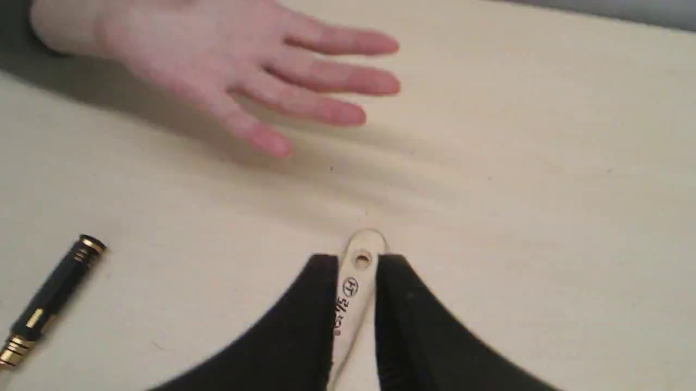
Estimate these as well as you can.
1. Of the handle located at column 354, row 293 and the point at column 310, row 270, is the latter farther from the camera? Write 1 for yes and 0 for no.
0
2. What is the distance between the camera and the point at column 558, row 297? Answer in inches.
Approximately 11.9 inches.
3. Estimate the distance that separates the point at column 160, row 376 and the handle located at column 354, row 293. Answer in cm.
My estimate is 12.3 centimeters.
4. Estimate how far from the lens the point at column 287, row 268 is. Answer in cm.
Estimated at 31.6 centimeters.
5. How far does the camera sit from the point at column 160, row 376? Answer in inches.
That's 11.2 inches.
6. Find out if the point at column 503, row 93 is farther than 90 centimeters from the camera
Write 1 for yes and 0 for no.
0
